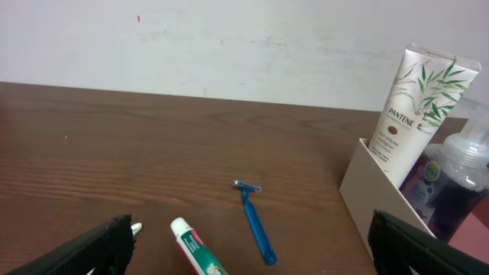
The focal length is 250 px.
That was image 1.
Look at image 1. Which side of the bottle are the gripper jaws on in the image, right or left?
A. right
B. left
B.
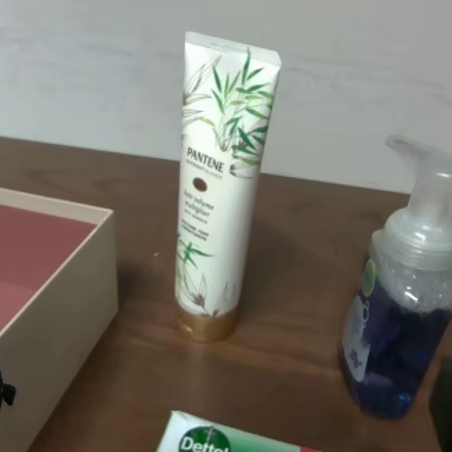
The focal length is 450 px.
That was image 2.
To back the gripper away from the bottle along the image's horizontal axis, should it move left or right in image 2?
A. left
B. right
A.
